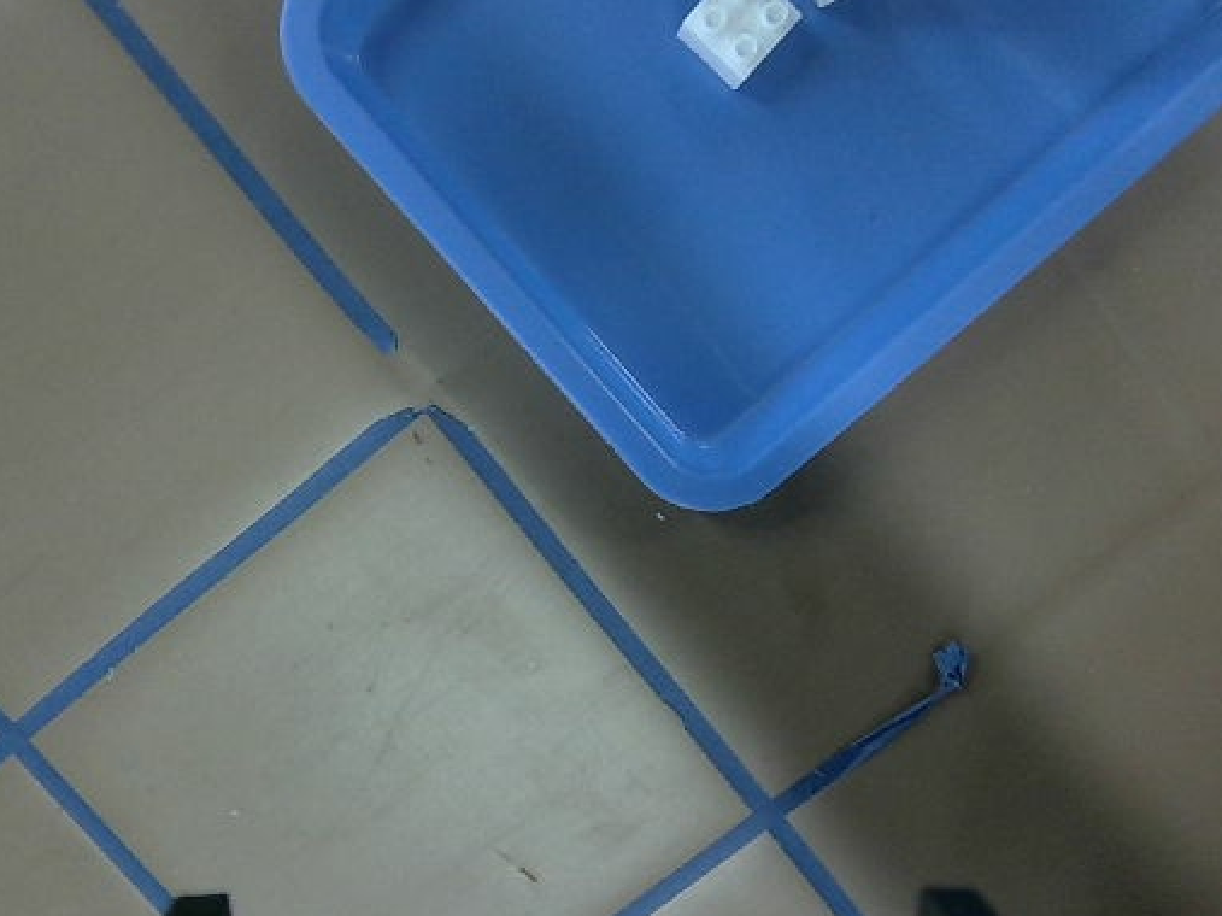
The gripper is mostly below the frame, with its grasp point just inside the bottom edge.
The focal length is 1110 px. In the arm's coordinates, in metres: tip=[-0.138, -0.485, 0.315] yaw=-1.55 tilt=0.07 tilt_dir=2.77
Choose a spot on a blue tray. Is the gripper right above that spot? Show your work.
Blue tray: pixel (724, 268)
Where the gripper would land: (543, 511)
Gap right in the picture ≈ 0.074 m
Gap up in the picture ≈ 0.100 m
Picture right, in the arm's axes = (cos(yaw), sin(yaw)) = (cos(-1.55), sin(-1.55)) = (0.021, -1.000)
Picture up, in the arm's axes = (-sin(yaw), cos(yaw)) = (1.000, 0.021)
Move = gap right × picture right + gap up × picture up = 0.074 × (0.021, -1.000) + 0.100 × (1.000, 0.021) = (0.102, -0.072) m
Target = tip + move = (-0.138, -0.485) + (0.102, -0.072) = (-0.036, -0.557) m
Length of the move = √(0.102² + (-0.072)²) = 0.125 m
Lined up (within 0.02 m)? 0.125 ≥ 0.02, so no
